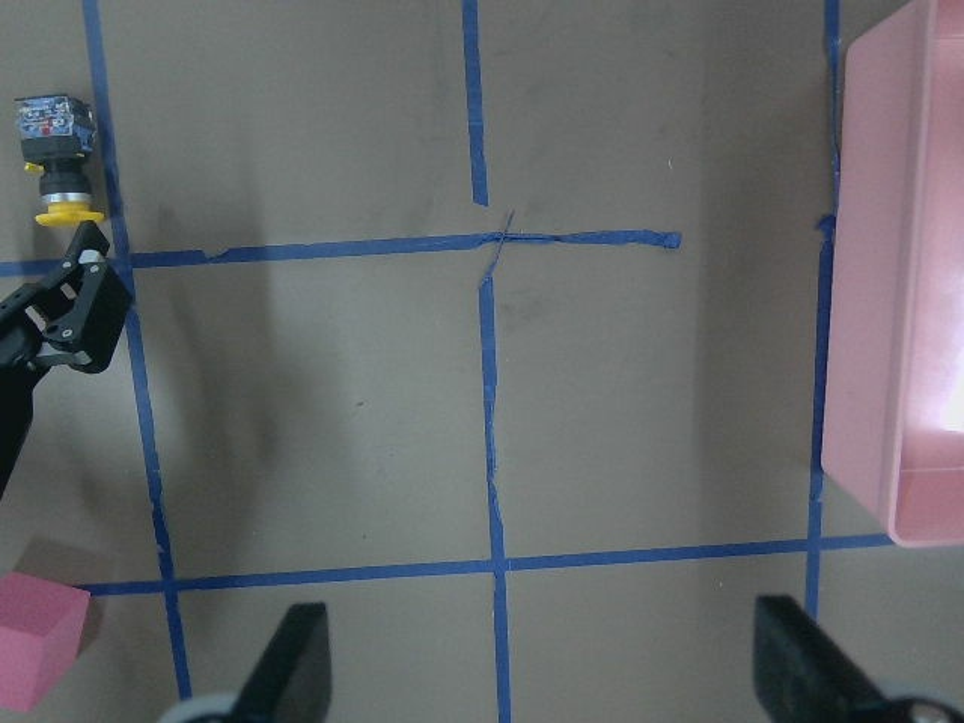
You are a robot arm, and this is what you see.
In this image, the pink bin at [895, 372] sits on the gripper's right.
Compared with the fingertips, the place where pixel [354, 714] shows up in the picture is lower.
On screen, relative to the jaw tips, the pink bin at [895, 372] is higher.
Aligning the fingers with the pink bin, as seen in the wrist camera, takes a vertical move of 2.8 centimeters up.
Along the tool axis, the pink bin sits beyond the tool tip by 24.6 centimeters.
